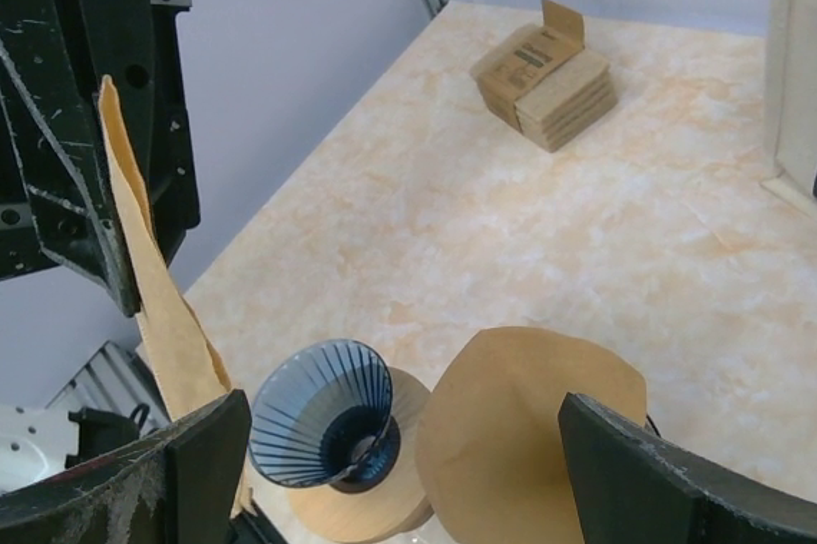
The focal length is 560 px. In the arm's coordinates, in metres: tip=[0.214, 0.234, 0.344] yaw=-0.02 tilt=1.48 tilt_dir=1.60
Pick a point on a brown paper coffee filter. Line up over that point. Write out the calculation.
Brown paper coffee filter: pixel (490, 457)
Going straight down, the gripper lands at: (516, 520)
Offset right in the picture ≈ -0.012 m
Offset up in the picture ≈ 0.033 m
Picture right, in the arm's axes = (cos(yaw), sin(yaw)) = (cos(-0.02), sin(-0.02)) = (1.000, -0.020)
Picture up, in the arm's axes = (-sin(yaw), cos(yaw)) = (0.020, 1.000)
Move = offset right × picture right + offset up × picture up = -0.012 × (1.000, -0.020) + 0.033 × (0.020, 1.000) = (-0.011, 0.033) m
Target = tip + move = (0.214, 0.234) + (-0.011, 0.033) = (0.203, 0.267) m
Distance to move = √((-0.011)² + 0.033²) = 0.035 m
Lined up to begin with (within 0.02 m)? 0.035 ≥ 0.02, so no
